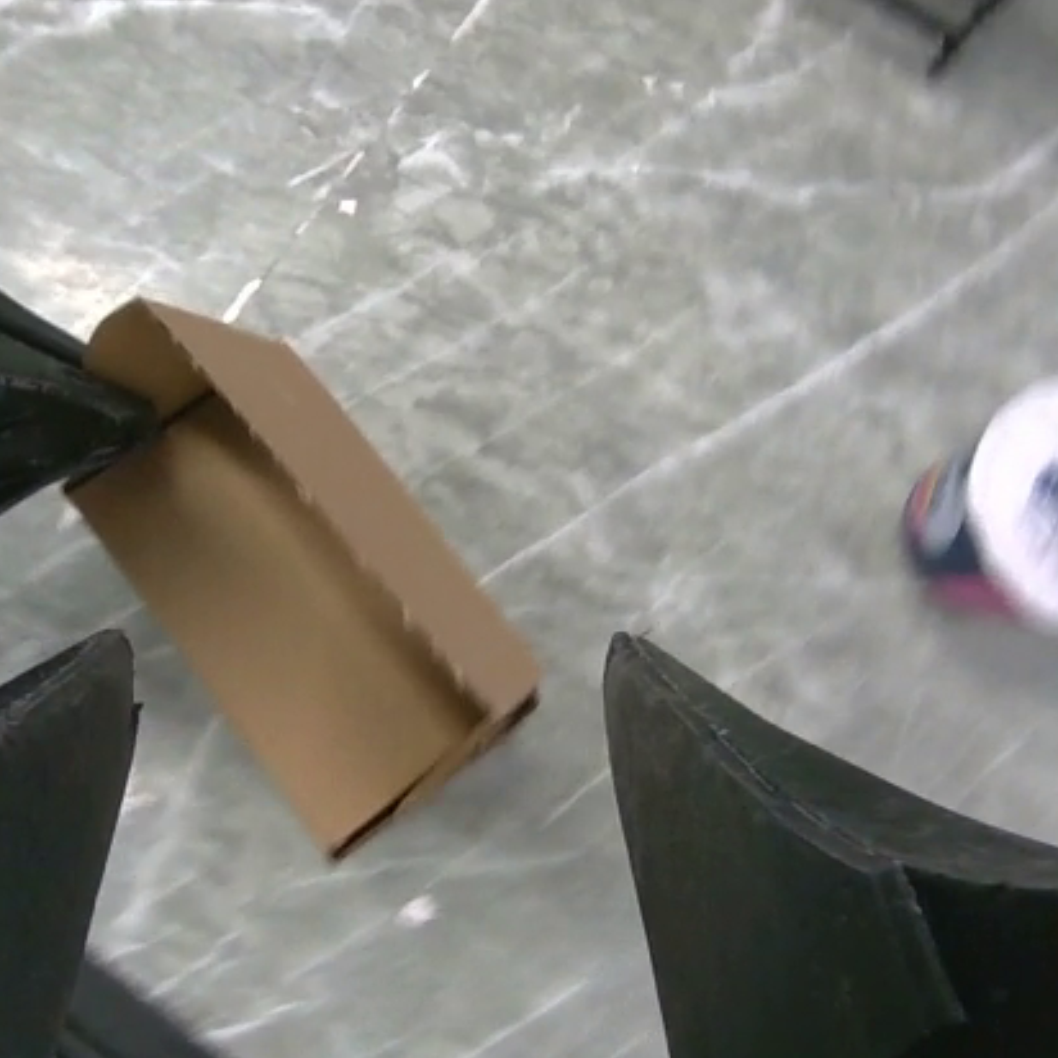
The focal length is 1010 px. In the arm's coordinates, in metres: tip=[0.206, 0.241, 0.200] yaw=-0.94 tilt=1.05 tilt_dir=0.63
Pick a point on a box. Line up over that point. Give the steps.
Box: pixel (350, 648)
Spot straight below the gripper: (381, 676)
Offset right in the picture ≈ -0.007 m
Offset up in the picture ≈ 0.007 m
Picture right, in the arm's axes = (cos(yaw), sin(yaw)) = (cos(-0.94), sin(-0.94)) = (0.590, -0.808)
Picture up, in the arm's axes = (-sin(yaw), cos(yaw)) = (0.808, 0.590)
Move = offset right × picture right + offset up × picture up = -0.007 × (0.590, -0.808) + 0.007 × (0.808, 0.590) = (0.002, 0.010) m
Goal = tip + move = (0.206, 0.241) + (0.002, 0.010) = (0.208, 0.251) m
Length of the move = √(0.002² + 0.010²) = 0.010 m
Lined up to begin with (within 0.02 m)? 0.010 < 0.02, so yes
